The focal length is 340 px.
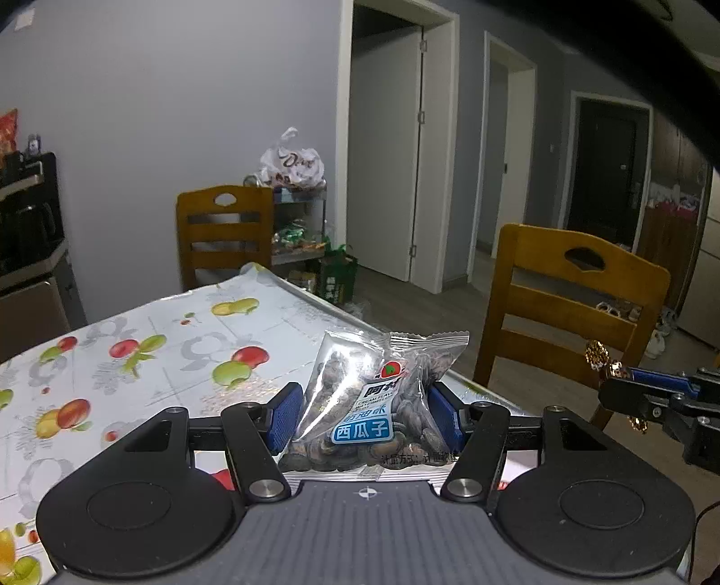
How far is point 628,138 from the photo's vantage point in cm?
252.8

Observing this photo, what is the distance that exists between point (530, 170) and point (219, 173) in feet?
9.379

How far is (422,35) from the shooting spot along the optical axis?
183.4 centimetres

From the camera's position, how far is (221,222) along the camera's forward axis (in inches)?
51.12

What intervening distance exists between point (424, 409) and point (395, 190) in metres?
2.574

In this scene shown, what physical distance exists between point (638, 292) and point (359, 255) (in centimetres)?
257.3

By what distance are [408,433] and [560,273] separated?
2.323ft

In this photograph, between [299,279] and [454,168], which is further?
[454,168]

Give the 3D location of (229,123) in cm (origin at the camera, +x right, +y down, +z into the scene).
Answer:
(-58.5, -77.2, 118.4)

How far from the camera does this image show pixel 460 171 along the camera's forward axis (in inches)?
88.05

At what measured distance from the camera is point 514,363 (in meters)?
1.728

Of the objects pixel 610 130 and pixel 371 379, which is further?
pixel 610 130

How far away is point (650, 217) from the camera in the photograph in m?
2.328

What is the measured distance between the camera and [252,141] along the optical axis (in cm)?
128.4

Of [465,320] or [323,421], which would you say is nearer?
[323,421]

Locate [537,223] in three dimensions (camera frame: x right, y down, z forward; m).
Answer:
(1.837, -0.906, 3.274)

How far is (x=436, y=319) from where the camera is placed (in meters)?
2.199

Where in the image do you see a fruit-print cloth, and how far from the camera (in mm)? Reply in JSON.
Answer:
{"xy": [135, 360], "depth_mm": 419}
